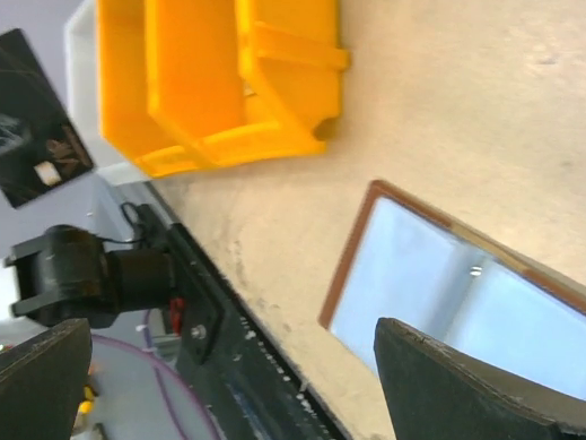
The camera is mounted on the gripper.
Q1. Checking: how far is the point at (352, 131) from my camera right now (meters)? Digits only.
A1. 0.309

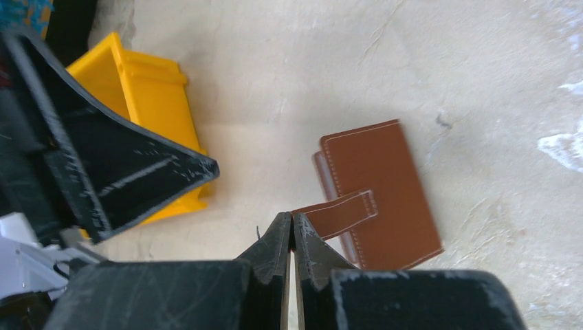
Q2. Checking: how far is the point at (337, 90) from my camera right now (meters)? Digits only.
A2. 0.259

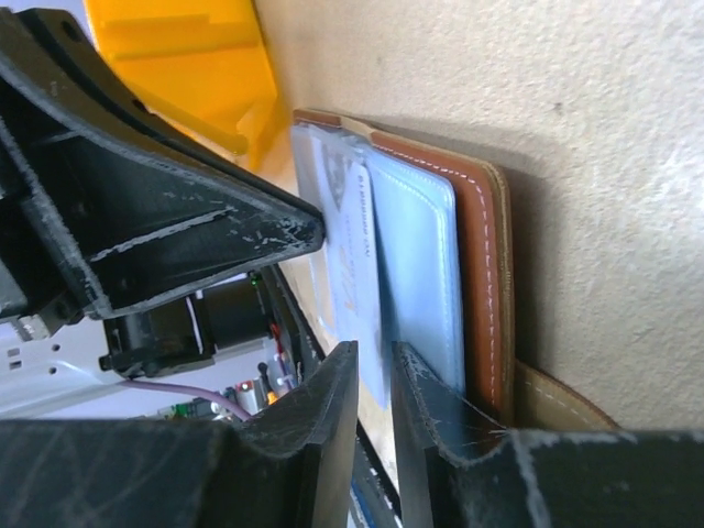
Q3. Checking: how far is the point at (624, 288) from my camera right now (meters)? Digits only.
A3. 0.068

